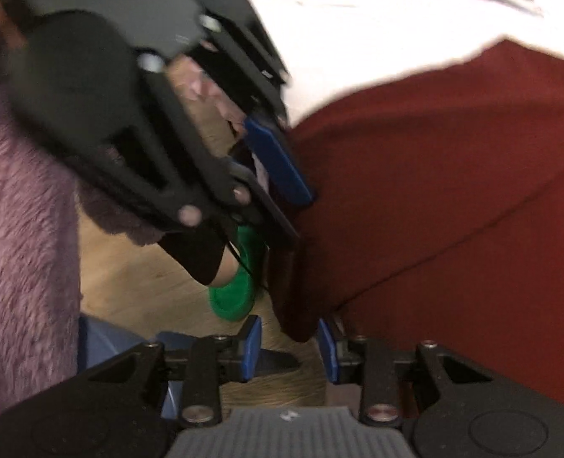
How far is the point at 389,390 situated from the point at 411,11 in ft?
1.115

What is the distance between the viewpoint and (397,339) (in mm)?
122

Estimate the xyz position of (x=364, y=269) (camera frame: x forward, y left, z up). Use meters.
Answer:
(0.136, -0.037, -0.018)

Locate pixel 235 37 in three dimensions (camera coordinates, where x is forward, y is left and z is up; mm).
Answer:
(98, 17, 70)

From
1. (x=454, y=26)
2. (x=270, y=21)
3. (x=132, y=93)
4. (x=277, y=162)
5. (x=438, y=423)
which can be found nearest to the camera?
(x=438, y=423)

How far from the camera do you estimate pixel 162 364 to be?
0.260ft

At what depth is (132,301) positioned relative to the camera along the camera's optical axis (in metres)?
0.757

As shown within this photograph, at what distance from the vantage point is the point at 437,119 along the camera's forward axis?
155 millimetres

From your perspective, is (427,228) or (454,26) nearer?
(427,228)

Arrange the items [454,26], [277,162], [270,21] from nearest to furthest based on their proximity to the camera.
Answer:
[277,162]
[454,26]
[270,21]

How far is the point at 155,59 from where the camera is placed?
72 millimetres

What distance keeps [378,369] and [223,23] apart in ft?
0.398

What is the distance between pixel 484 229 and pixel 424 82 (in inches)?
4.21

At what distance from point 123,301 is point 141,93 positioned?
2.730ft

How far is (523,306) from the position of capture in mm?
107

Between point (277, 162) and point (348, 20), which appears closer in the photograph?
point (277, 162)

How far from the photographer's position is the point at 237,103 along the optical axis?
4.73 inches

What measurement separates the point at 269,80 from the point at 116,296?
2.767ft

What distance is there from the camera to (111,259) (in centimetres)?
83.2

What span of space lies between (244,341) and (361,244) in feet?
0.234

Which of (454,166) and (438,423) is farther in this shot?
(454,166)

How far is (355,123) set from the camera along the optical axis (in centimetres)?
15.8

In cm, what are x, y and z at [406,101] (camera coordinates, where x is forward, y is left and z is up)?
(16.3, -7.2, 7.7)
